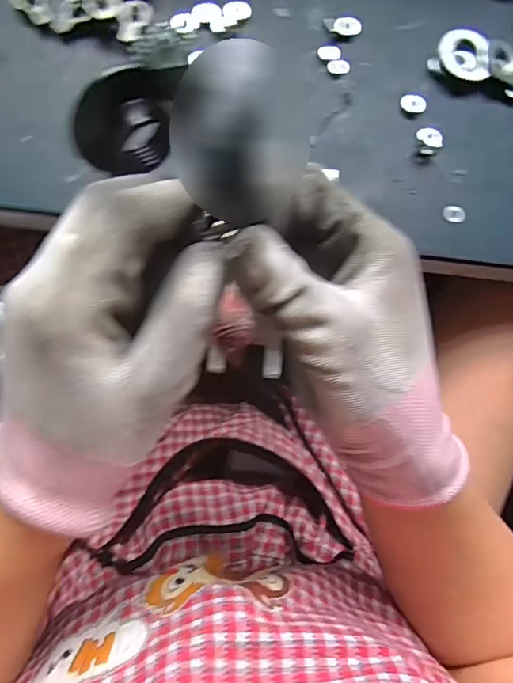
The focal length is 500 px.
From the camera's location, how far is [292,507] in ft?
1.24

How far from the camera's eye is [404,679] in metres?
0.21

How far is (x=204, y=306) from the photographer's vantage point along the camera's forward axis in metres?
0.17

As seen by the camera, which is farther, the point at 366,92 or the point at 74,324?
the point at 366,92

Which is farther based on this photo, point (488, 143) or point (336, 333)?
point (488, 143)

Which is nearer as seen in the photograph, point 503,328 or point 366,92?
point 366,92

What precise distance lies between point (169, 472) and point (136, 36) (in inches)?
11.66

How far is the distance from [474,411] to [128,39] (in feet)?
1.23

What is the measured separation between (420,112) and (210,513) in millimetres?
326

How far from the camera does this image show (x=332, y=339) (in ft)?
0.57

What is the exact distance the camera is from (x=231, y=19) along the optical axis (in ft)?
1.13

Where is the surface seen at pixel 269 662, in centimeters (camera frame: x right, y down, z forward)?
(0.6, 13.7, 21.0)

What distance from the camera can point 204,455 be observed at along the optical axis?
0.43m

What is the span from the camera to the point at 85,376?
167mm

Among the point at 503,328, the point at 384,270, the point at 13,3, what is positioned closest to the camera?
the point at 384,270

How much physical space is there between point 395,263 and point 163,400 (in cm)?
10.3

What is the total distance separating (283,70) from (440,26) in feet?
0.42

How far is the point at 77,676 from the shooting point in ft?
0.72

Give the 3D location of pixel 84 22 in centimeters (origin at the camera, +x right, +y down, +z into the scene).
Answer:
(-11.1, -20.5, 32.5)

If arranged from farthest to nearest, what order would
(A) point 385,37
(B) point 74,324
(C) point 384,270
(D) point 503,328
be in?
(D) point 503,328 > (A) point 385,37 > (C) point 384,270 > (B) point 74,324

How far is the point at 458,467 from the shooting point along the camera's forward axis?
21.5 centimetres

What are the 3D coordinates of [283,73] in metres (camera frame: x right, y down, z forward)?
(0.019, -0.185, 0.344)

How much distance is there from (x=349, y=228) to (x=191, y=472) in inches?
11.83
